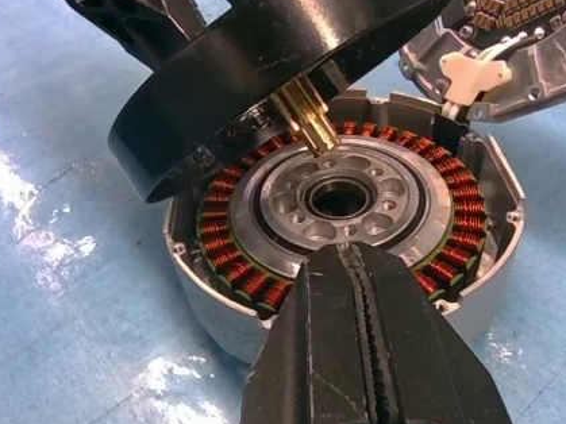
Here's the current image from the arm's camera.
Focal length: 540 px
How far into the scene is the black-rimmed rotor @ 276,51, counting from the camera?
3.6 in
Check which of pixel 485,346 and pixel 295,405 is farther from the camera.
pixel 485,346
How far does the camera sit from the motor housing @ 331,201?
5.7 in
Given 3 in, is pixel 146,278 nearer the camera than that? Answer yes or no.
no
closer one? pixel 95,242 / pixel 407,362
pixel 407,362
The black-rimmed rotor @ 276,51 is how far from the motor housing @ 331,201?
2.4 in
